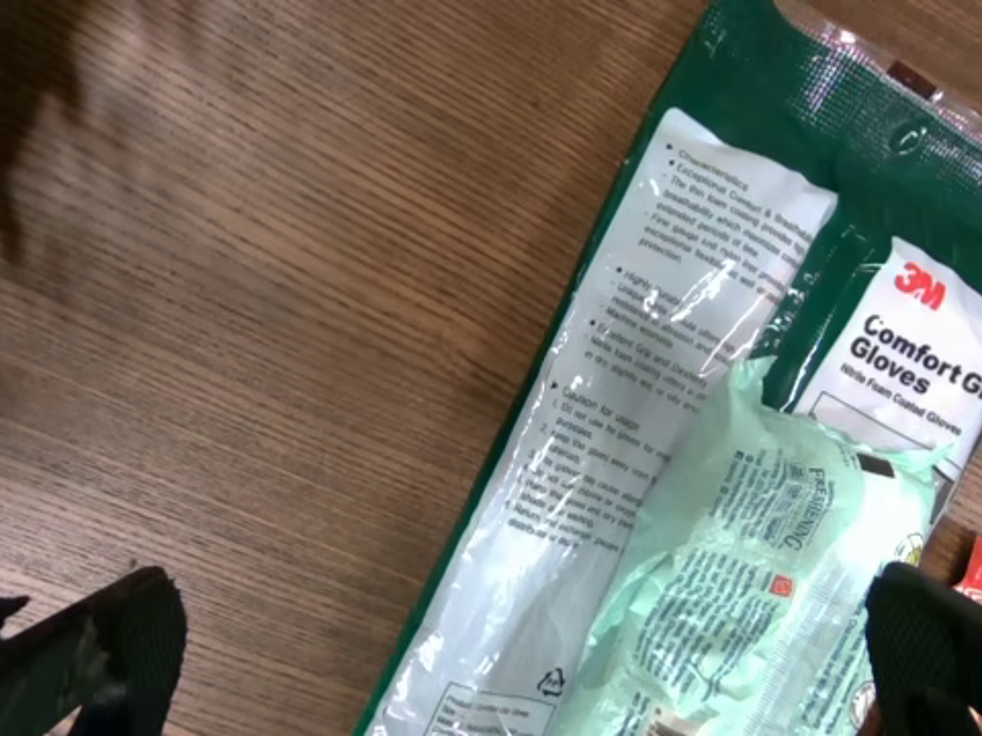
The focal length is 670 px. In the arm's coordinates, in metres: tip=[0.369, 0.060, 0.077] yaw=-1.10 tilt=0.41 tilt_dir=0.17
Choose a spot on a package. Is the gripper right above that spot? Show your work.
Package: at (733, 471)
Spot straight below the gripper: (486, 472)
Offset right in the image ≈ 0.054 m
Offset up in the image ≈ 0.007 m
Image right, in the arm's axes = (cos(yaw), sin(yaw)) = (cos(-1.10), sin(-1.10)) = (0.454, -0.891)
Image up, in the arm's axes = (-sin(yaw), cos(yaw)) = (0.891, 0.454)
Move = offset right · image right + offset up · image up = 0.054 · (0.454, -0.891) + 0.007 · (0.891, 0.454) = (0.031, -0.045) m
Target = tip + move = (0.369, 0.060) + (0.031, -0.045) = (0.400, 0.015) m
Length of the move = √(0.031² + (-0.045)²) = 0.055 m
Lined up (within 0.02 m)? 0.055 ≥ 0.02, so no
